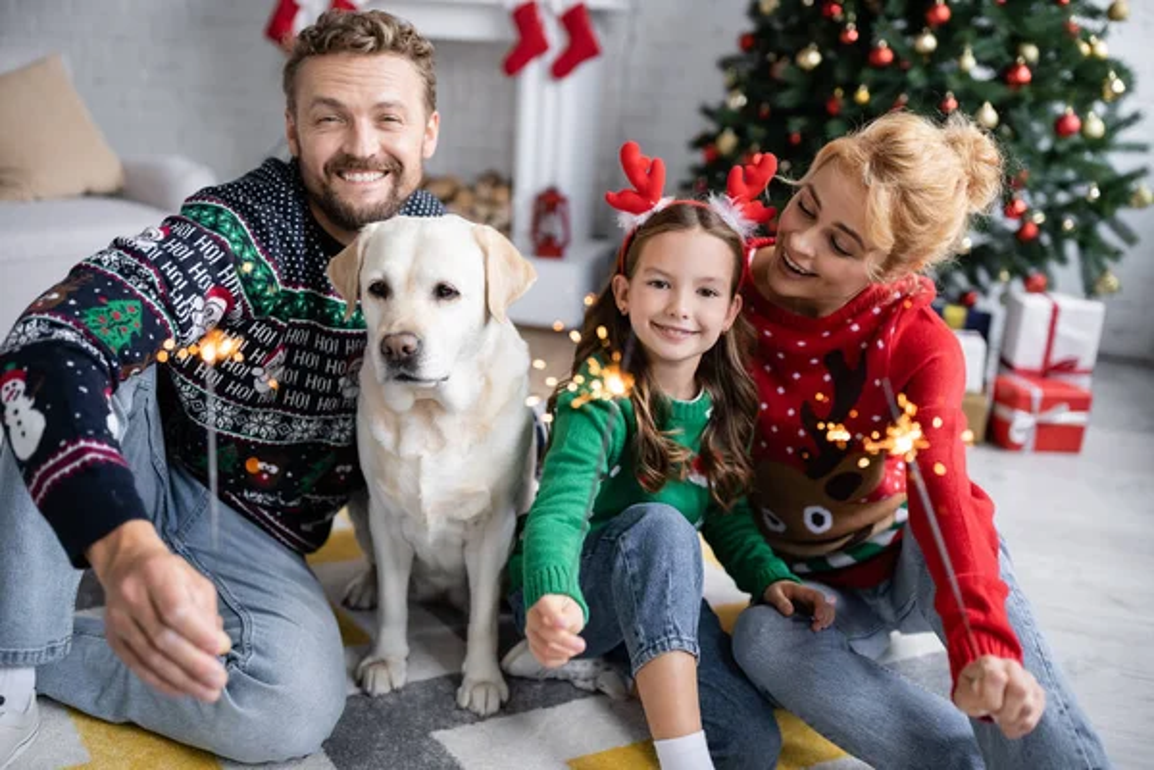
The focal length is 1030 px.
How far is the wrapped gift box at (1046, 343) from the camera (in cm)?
302.0
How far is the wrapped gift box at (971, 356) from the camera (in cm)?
294.7
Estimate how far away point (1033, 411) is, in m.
2.955
